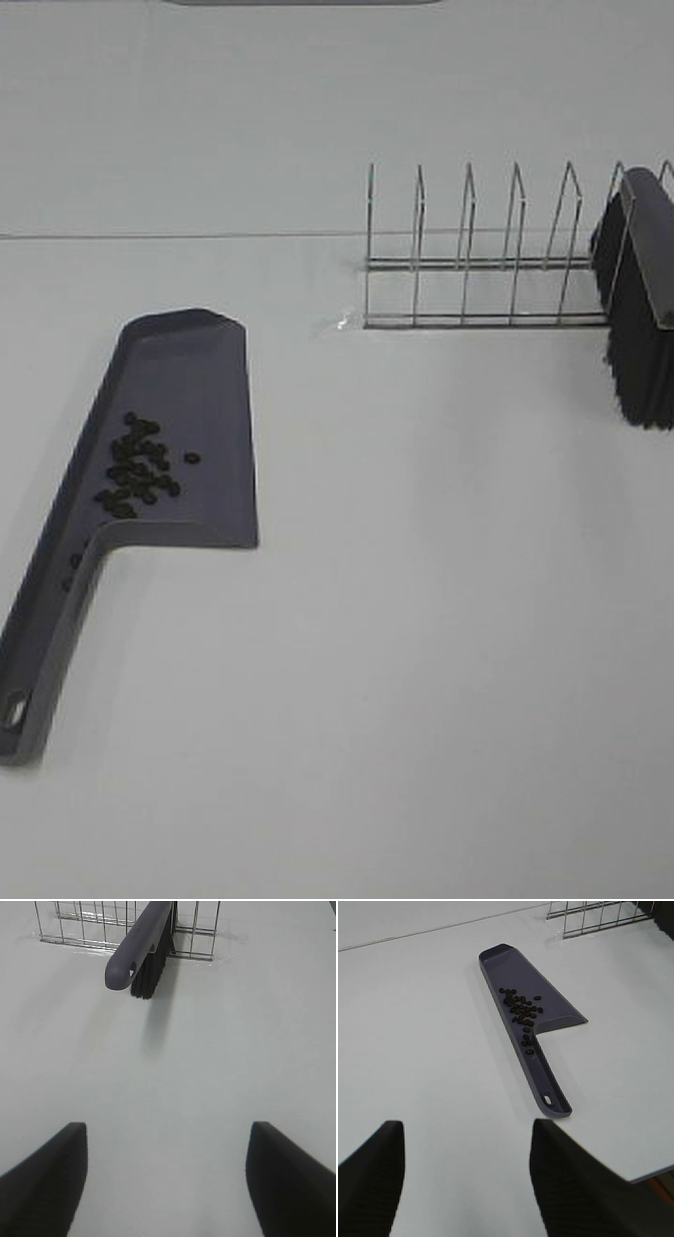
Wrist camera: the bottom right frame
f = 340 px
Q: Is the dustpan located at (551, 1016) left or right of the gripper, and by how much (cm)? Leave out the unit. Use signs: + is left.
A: -13.4
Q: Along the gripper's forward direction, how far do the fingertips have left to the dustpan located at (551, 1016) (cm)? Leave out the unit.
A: 40.1
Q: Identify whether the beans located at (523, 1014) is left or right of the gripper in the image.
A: right
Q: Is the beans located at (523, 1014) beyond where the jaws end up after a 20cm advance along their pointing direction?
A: yes
